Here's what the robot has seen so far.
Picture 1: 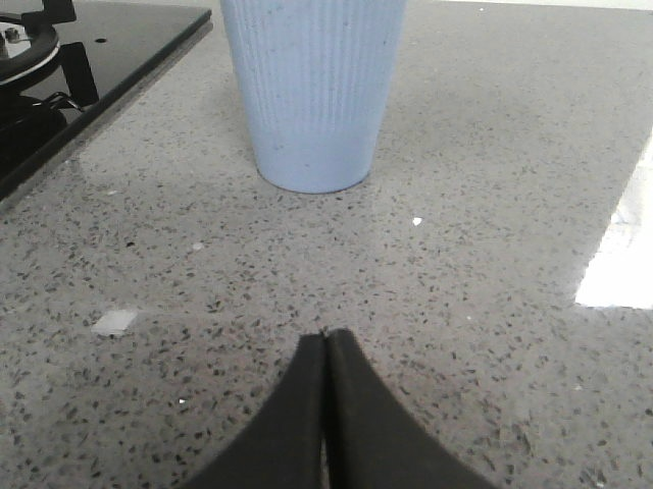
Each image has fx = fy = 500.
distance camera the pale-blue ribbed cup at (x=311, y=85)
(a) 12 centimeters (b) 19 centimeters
b

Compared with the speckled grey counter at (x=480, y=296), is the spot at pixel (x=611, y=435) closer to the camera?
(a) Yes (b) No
a

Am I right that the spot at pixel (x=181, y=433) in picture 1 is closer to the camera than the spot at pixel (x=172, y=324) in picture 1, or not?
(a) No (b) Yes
b

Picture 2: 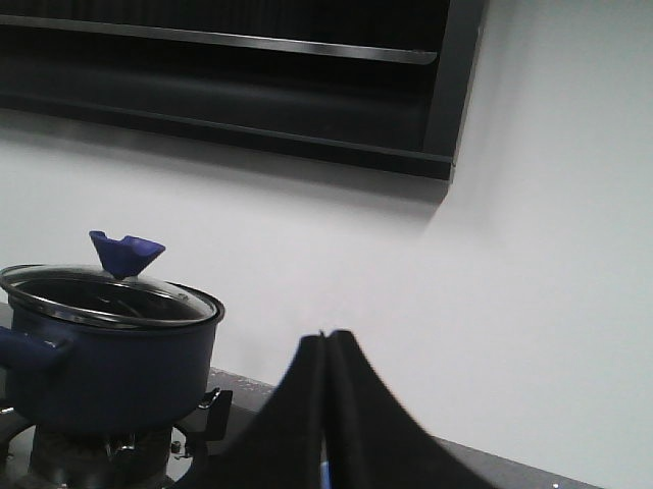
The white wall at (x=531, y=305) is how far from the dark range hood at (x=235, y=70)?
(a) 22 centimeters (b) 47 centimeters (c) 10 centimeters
b

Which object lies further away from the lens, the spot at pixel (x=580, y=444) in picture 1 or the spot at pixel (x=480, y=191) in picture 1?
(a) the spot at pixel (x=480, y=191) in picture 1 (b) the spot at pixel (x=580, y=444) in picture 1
a

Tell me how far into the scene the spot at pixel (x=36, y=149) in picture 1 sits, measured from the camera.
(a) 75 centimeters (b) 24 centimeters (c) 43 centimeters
b

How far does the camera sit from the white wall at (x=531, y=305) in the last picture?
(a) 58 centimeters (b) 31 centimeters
a

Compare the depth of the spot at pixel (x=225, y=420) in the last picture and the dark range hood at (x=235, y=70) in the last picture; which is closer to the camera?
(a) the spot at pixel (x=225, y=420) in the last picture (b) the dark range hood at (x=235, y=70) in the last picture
a

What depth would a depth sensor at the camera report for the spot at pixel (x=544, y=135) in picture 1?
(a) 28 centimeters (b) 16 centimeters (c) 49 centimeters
a

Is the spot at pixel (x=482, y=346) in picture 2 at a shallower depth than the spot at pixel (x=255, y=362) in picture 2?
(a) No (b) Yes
b

